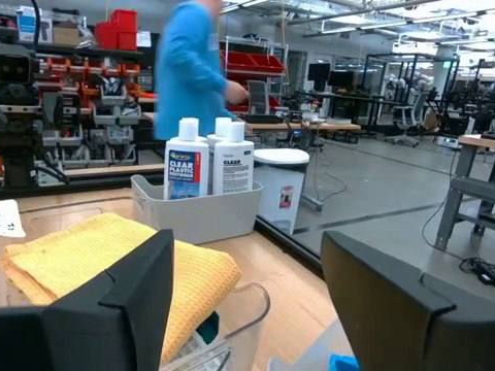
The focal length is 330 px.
| range to the fabric at (48, 264) from gripper tips | 24.8 cm |
